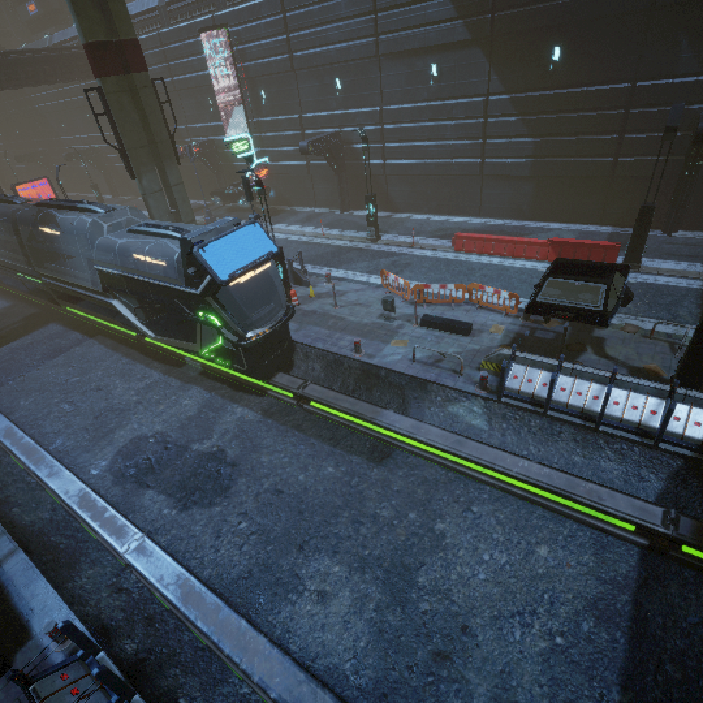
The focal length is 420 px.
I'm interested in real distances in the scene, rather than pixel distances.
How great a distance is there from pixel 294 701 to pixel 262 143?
31729 mm

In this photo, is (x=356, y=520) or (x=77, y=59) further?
(x=77, y=59)

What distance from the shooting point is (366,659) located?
26.1 ft

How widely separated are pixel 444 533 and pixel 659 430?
5464 millimetres

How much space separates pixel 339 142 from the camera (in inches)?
1036

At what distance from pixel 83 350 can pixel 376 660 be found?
1850 centimetres

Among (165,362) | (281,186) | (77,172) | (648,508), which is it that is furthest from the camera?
(77,172)

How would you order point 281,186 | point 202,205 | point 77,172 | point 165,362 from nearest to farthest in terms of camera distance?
point 165,362 < point 281,186 < point 202,205 < point 77,172

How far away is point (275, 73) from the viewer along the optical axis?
26.8 meters

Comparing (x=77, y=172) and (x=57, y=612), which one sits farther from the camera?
(x=77, y=172)

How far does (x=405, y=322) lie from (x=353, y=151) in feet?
51.4

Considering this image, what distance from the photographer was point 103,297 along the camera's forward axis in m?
16.6

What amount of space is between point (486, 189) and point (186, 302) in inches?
711

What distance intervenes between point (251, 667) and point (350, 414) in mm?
6873

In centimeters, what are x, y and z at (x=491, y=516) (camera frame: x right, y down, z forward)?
(338, 403, 1024)

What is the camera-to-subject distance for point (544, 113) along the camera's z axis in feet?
67.3

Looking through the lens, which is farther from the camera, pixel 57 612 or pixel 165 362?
pixel 165 362

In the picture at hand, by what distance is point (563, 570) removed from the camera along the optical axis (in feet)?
29.6

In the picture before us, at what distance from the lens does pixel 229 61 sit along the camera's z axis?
92.1 feet

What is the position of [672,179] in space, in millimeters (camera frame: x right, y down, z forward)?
(13963, -7504, 19279)

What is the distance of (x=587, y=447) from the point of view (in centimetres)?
1090

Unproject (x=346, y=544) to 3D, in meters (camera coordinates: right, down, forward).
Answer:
(-0.14, 4.69, 9.95)

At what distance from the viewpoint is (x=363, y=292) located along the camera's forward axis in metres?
18.5
